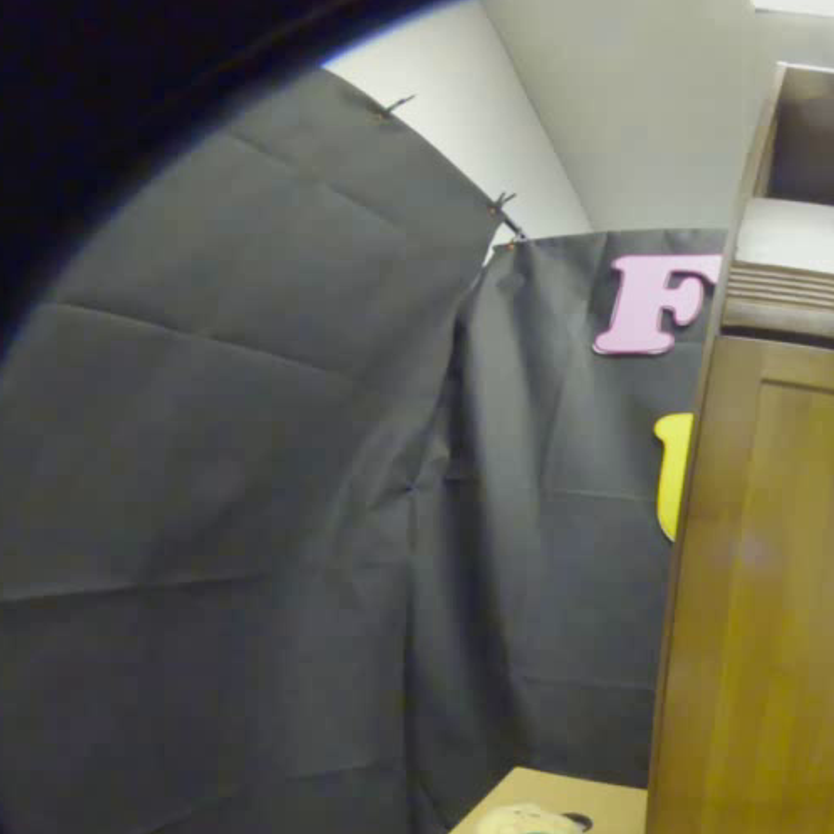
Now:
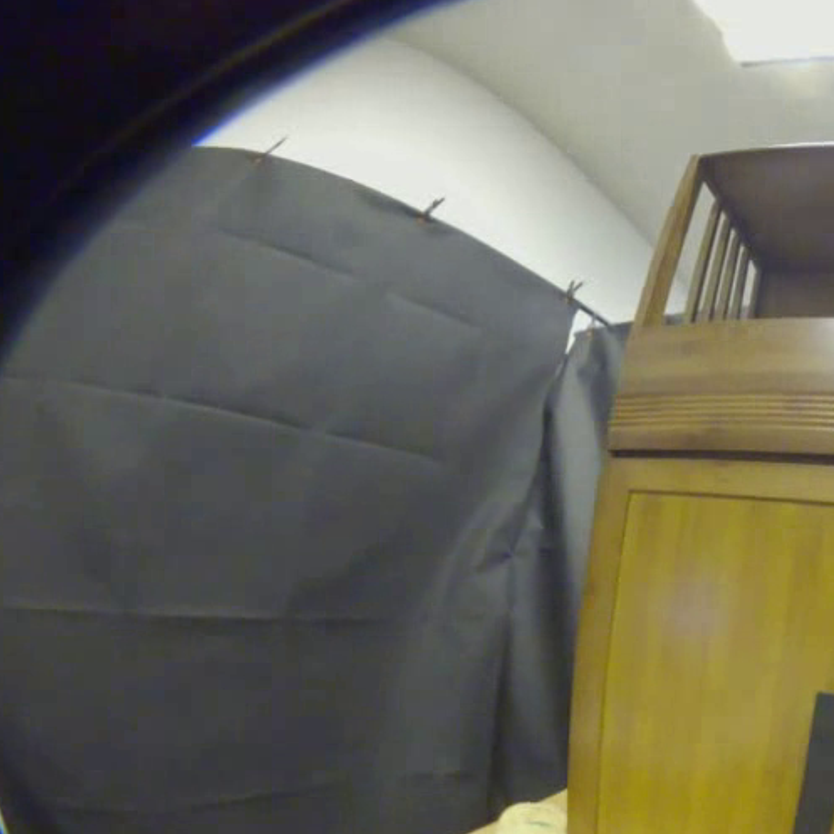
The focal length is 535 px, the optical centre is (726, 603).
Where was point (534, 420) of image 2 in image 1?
[443, 334]
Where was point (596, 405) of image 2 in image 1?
[520, 321]
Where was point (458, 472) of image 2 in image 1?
[358, 377]
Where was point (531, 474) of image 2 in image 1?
[436, 394]
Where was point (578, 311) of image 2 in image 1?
[501, 223]
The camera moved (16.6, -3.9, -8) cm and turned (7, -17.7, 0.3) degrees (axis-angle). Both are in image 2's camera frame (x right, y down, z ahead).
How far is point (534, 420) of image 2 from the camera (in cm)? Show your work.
Same point in image 1: (443, 334)
Lens distortion: too large to triangulate
Depth: about 119.3 cm
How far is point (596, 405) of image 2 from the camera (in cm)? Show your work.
Same point in image 1: (520, 321)
Lens distortion: too large to triangulate
Depth: about 121.8 cm
